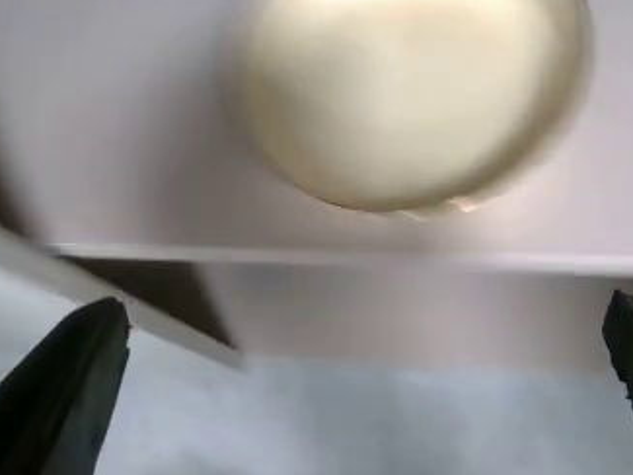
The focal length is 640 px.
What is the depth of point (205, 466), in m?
0.658
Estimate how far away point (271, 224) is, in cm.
29.6
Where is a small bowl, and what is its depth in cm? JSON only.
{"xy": [413, 86], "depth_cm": 27.9}
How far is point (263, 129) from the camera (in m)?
0.288
